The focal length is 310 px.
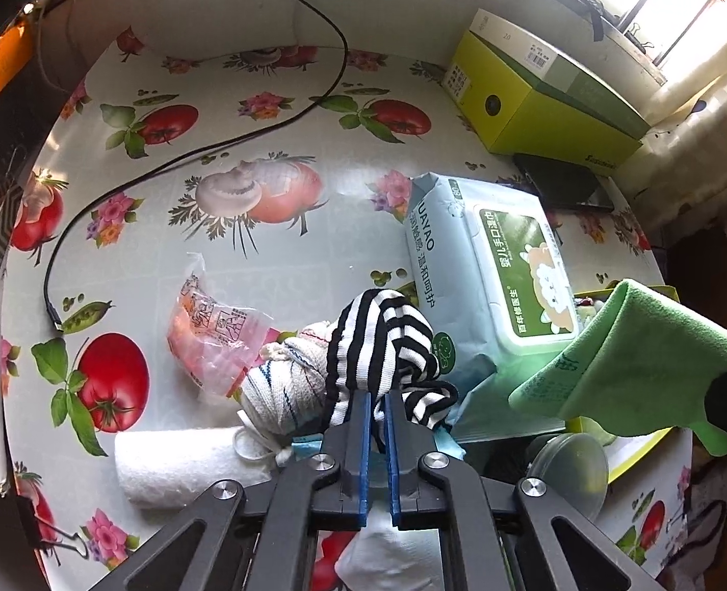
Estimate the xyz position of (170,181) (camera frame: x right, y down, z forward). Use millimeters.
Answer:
(-163, -99, 217)

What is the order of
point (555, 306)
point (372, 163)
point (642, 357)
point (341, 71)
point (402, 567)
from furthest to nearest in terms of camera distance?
1. point (341, 71)
2. point (372, 163)
3. point (555, 306)
4. point (402, 567)
5. point (642, 357)

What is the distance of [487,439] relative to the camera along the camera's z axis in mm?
159

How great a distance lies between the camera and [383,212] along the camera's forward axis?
0.781 ft

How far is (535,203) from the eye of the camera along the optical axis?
196 mm

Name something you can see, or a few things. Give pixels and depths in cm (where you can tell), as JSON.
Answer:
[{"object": "pink plastic bag", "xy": [213, 335], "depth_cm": 14.9}, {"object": "paper roll", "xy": [177, 467], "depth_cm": 12.8}, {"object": "black cable", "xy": [172, 166]}, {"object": "black-and-white striped sock", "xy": [376, 340], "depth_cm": 13.3}, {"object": "white knitted sock", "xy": [284, 386], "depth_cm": 13.9}]

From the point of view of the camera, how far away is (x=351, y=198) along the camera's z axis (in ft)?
0.78

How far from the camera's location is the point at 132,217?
19.9cm

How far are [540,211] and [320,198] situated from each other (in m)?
0.16

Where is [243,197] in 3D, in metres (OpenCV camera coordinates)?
(-0.092, -0.077, 0.222)

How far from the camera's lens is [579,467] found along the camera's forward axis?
131 mm

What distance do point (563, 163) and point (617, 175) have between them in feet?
0.60

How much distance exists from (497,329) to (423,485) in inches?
3.78

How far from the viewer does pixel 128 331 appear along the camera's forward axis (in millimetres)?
168

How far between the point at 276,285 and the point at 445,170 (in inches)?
7.46

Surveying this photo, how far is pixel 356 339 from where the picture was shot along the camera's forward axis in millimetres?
133

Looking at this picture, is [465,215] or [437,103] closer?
[465,215]
